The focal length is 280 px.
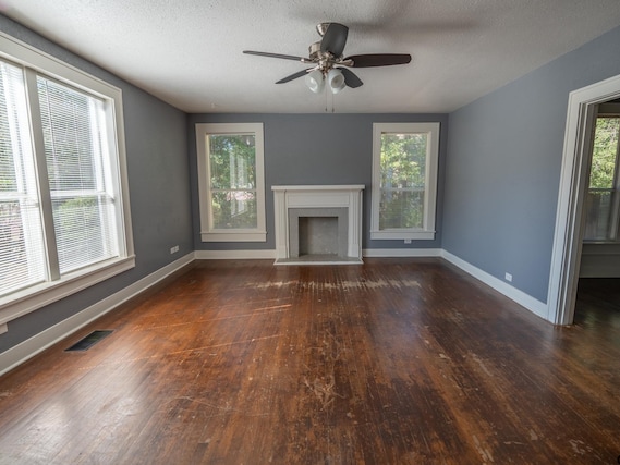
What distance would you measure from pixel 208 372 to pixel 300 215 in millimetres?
3484

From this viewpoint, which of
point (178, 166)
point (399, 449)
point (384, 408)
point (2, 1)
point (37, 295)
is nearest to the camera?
point (399, 449)

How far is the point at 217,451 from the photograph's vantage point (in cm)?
148

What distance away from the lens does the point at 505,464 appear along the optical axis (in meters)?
1.33

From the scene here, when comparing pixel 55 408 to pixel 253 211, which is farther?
pixel 253 211

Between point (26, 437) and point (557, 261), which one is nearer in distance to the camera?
point (26, 437)

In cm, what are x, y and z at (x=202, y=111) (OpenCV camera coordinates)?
(-186, -210, 503)

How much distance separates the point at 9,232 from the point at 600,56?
495cm

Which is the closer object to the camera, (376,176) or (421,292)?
(421,292)

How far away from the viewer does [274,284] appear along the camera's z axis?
4.03 m

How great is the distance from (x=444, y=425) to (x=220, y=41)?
329 cm

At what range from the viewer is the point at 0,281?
87.5 inches

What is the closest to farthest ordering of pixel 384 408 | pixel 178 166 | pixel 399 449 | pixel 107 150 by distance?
pixel 399 449 → pixel 384 408 → pixel 107 150 → pixel 178 166

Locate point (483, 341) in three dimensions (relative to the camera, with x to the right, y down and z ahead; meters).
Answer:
(1.53, 0.96, 2.44)

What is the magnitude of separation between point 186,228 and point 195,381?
11.9 feet

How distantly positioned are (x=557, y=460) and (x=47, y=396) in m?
2.96

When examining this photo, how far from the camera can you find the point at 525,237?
3.13 metres

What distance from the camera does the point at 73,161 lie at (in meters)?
2.89

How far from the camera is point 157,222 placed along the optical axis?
421 cm

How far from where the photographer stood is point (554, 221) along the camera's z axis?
9.01 feet

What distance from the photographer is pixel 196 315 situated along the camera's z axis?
10.2ft

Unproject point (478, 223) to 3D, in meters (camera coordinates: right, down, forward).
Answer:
(2.51, -0.13, 4.10)

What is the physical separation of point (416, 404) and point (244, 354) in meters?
1.34
